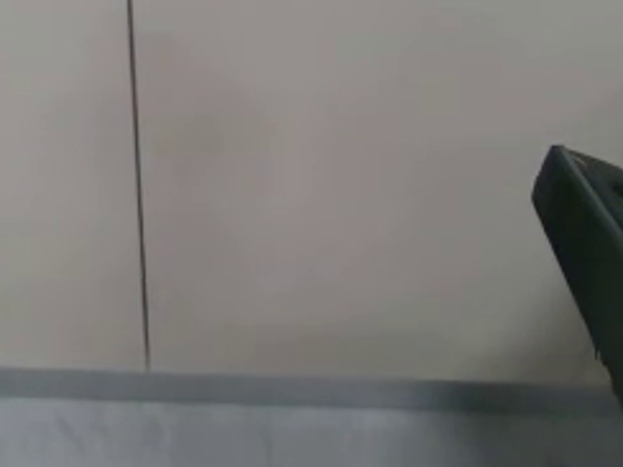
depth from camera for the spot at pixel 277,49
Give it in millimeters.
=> 594 mm
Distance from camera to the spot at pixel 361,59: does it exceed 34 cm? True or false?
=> True
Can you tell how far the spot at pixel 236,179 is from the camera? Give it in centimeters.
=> 67.2 cm
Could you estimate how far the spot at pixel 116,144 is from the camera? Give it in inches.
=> 25.1 in
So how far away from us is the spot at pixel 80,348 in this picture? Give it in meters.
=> 0.796 m
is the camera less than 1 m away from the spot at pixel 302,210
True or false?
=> True
